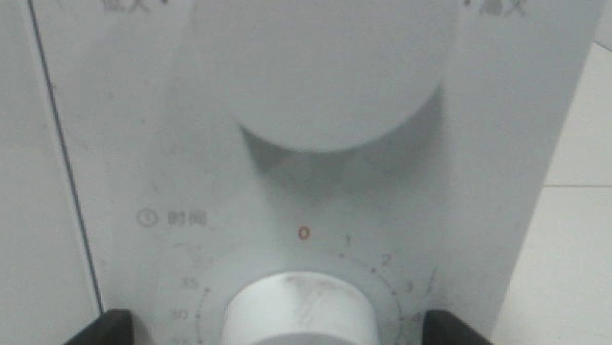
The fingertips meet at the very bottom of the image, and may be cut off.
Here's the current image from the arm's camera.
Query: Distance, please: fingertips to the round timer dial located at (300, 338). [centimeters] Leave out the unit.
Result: 1.8
